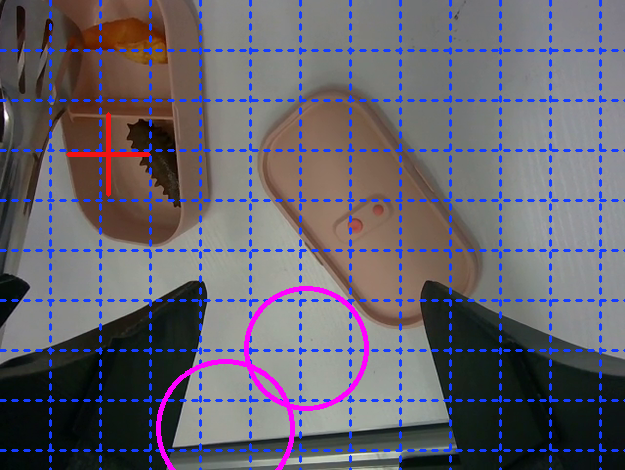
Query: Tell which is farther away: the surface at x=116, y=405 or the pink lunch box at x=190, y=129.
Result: the pink lunch box at x=190, y=129
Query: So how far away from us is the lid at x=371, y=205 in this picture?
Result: 27.8 centimetres
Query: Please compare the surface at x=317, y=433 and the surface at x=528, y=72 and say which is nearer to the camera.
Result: the surface at x=528, y=72
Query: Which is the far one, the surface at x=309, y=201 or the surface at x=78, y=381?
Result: the surface at x=309, y=201
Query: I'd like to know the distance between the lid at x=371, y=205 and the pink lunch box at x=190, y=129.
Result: 14.2 centimetres
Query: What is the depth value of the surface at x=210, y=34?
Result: 27.2 centimetres
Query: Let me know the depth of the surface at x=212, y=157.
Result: 30.5 centimetres
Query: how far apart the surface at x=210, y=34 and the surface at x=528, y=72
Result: 21.4 centimetres
